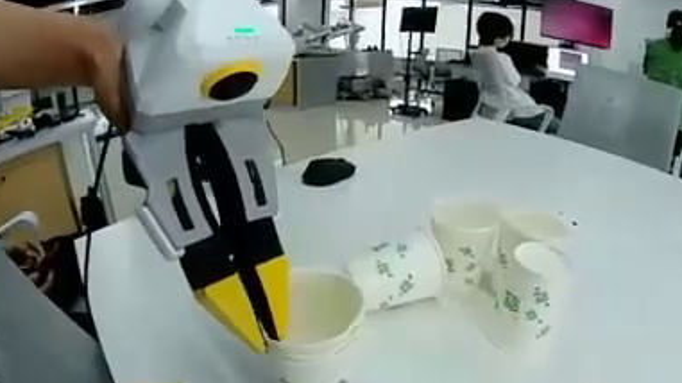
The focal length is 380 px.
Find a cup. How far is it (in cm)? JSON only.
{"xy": [396, 272], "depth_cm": 34.0}
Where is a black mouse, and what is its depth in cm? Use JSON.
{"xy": [324, 172], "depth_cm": 64.6}
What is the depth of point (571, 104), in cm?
124.1
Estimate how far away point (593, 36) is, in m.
2.390
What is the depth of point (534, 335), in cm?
29.8
